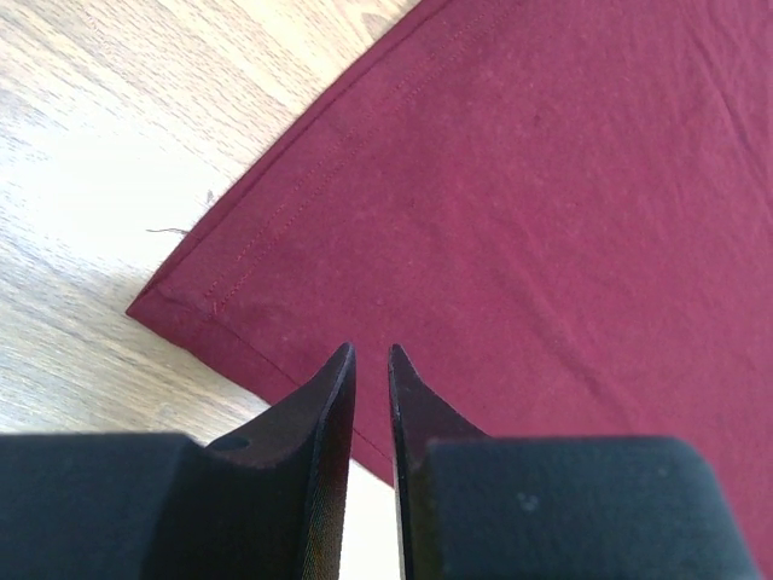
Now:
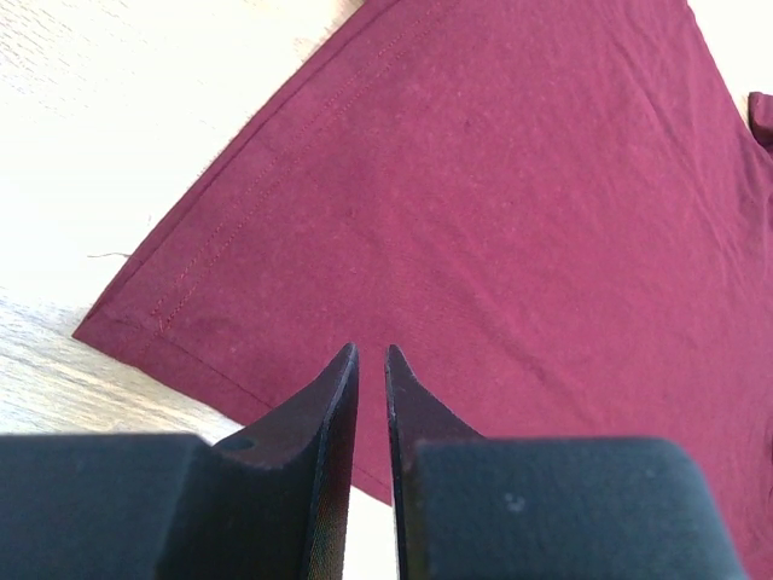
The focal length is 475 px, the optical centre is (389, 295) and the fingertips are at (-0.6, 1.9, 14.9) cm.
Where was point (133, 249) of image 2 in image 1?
[191, 225]
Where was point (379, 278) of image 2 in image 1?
[437, 274]
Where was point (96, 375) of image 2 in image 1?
[146, 354]
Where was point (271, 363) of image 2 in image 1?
[322, 355]
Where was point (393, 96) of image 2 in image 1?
[465, 82]
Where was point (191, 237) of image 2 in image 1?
[251, 217]
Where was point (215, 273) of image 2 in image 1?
[272, 257]
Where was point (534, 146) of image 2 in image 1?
[603, 145]
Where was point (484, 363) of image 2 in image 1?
[537, 370]
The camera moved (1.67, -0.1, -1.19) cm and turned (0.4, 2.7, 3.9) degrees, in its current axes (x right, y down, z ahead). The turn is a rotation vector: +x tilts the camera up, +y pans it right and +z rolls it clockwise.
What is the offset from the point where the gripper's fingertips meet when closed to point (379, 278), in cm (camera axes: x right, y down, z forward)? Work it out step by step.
Same point in image 1: (437, 274)
Lens distortion: small
Corrected for the turn = (437, 274) rotated by (-0.4, -2.7, -3.9) degrees = (413, 275)
Disparity in x = 413 - 379 = 34 px
Pixels from centre = 413 - 389 = 24 px
Depth = (focal length × move right - pixels from centre × move ahead) / disparity = (475 × 1.67 - 24 × (-1.19)) / 34 = (793.25 - (-28.56)) / 34 = 821.81 / 34 = 24.2 cm
Right of the camera = (x - centre x) × depth / focal length = (379 - 389) × 24.2 / 475 = -0.5 cm
Down from the camera = (y - centre y) × depth / focal length = (278 - 295) × 24.2 / 475 = -0.9 cm
From the fingertips = (right, down, depth) - fingertips = (-0.5, -0.9, 24.2) - (-0.6, 1.9, 14.9) = (0.1, -2.8, 9.3) cm
Would the fingertips close on that exact spot? no
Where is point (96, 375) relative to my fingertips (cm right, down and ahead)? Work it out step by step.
Same point in image 1: (146, 354)
Lens distortion: small
Corrected for the turn = (146, 354) rotated by (-0.4, -2.7, -3.9) degrees = (122, 377)
Disparity in x = 122 - 96 = 26 px
Pixels from centre = 122 - 389 = -267 px
Depth = (focal length × move right - pixels from centre × move ahead) / disparity = (475 × 1.67 - (-267) × (-1.19)) / 26 = (793.25 - 317.73) / 26 = 475.52 / 26 = 18.3 cm
Right of the camera ≈ -11.5 cm
Down from the camera ≈ 3.1 cm
From the fingertips = (right, down, depth) - fingertips = (-11.5, 3.1, 18.3) - (-0.6, 1.9, 14.9) = (-10.9, 1.2, 3.4) cm
Would the fingertips close on that exact spot? no
